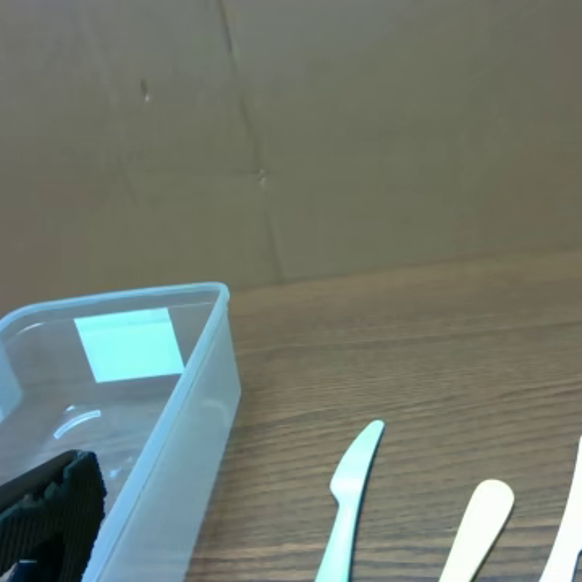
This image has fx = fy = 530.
Suppose another picture is butted against this photo's left edge. Is the white plastic utensil at (489, 508) nearer that shared border than the opposite edge?
1) yes
2) no
2
Once the picture is given a quarter turn to the left, is the light blue knife at (353, 469) positioned lower or higher than the white plastic utensil at (489, 508)?
1) lower
2) higher
1
